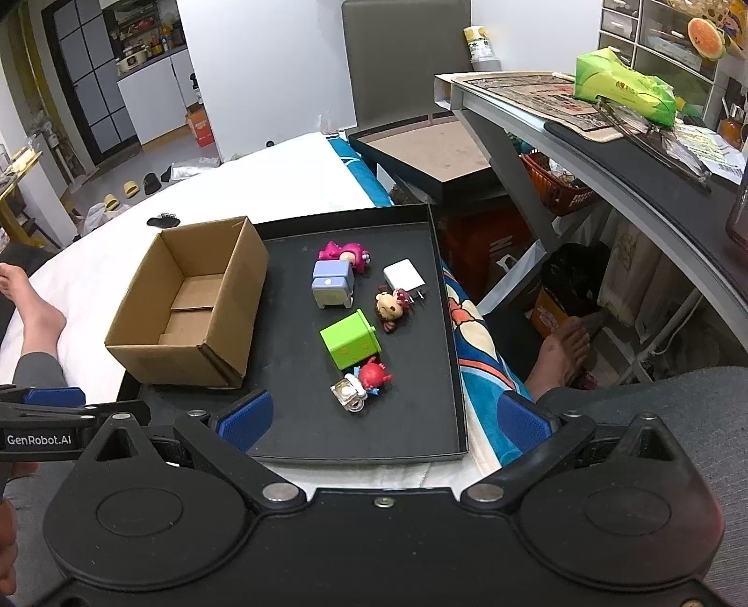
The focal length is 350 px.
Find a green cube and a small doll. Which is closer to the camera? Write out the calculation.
Green cube: pixel (349, 340), depth ≈ 35.6 cm
Small doll: pixel (393, 304), depth ≈ 39.9 cm
Compare the depths: 35.6 < 39.9
Closer: green cube
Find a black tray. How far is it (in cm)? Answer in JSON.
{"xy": [414, 420], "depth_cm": 34.9}
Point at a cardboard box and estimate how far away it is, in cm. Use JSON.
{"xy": [183, 325], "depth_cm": 43.9}
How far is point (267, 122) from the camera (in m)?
1.524
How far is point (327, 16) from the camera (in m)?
1.207
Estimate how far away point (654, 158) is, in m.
0.223
